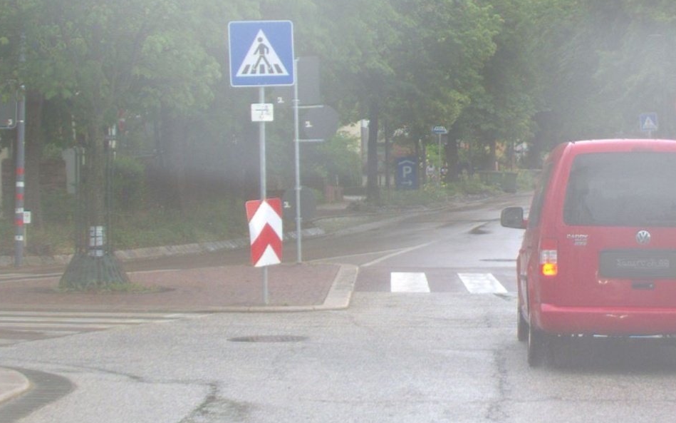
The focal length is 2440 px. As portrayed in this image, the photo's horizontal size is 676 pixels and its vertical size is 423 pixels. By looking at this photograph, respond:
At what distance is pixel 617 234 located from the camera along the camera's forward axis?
18484mm

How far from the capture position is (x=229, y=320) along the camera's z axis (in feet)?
83.6

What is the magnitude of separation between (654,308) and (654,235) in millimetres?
549

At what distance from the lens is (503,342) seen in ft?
73.6

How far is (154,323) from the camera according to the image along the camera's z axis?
25.7 meters

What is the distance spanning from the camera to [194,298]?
96.0 ft

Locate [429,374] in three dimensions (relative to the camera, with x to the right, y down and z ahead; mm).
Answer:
(705, 1249, 18849)

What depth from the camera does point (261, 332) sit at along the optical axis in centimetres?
2414

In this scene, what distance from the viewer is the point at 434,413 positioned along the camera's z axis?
15.7 metres

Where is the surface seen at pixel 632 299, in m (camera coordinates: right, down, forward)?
(2.24, 0.66, 18.47)

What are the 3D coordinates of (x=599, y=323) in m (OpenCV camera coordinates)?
(1.98, 0.84, 18.42)

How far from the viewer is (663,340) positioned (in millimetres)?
18590

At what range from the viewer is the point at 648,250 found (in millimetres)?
18474

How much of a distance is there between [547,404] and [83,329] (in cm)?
894
